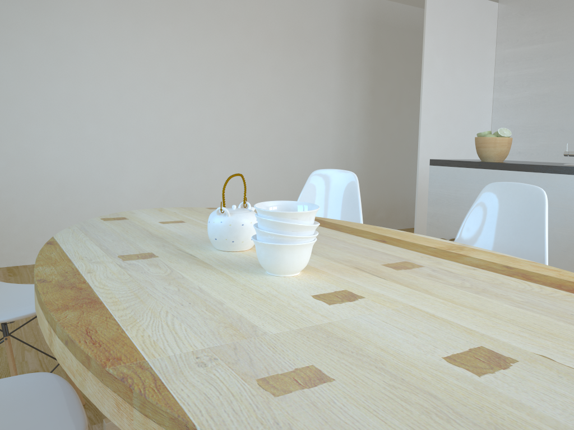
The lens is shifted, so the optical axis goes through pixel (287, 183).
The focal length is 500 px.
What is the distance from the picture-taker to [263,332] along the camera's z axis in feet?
2.58

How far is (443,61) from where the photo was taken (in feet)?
14.3

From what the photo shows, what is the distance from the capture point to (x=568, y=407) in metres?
0.58

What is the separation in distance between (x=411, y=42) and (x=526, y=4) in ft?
5.45

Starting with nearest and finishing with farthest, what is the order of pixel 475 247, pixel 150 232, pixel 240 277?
pixel 240 277
pixel 475 247
pixel 150 232

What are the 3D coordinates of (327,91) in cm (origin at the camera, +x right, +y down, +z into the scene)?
(44, -100, 539)

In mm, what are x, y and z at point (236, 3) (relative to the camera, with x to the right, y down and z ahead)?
(-480, -1730, 4746)

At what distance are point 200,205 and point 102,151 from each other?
3.37ft

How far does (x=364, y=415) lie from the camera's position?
0.55 metres

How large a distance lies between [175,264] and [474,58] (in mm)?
4148

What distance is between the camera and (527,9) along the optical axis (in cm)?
445

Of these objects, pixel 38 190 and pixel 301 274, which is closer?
pixel 301 274

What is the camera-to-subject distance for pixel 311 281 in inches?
42.7

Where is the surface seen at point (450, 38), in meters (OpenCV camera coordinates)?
(1.44, -1.29, 4.39)

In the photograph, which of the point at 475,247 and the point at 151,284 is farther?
the point at 475,247

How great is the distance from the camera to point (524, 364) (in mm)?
693

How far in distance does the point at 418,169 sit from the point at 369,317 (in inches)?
142

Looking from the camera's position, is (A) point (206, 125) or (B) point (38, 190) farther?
(A) point (206, 125)

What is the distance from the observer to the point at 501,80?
15.4 feet

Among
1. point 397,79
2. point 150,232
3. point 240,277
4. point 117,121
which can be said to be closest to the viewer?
point 240,277

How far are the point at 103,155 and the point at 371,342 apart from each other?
3.88m

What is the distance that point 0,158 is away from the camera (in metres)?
3.82

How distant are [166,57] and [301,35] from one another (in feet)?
4.89
